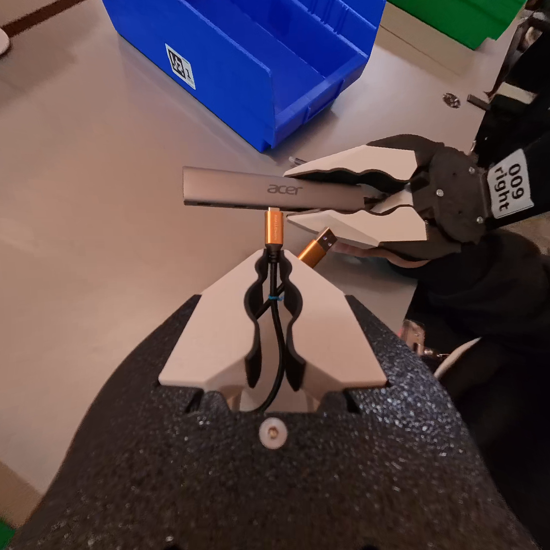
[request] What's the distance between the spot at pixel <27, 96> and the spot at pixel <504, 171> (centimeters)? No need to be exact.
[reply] 48 centimeters
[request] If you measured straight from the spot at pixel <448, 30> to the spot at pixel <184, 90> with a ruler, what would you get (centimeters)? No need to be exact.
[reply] 55 centimeters
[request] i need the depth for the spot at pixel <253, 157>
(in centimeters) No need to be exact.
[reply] 30 centimeters
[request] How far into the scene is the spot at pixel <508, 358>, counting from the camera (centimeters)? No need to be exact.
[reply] 30 centimeters
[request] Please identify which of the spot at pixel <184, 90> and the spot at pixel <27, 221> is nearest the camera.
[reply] the spot at pixel <27, 221>
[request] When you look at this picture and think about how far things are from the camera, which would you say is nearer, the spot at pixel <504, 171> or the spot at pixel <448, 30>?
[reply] the spot at pixel <504, 171>
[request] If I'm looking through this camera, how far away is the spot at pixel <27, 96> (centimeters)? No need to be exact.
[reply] 26 centimeters
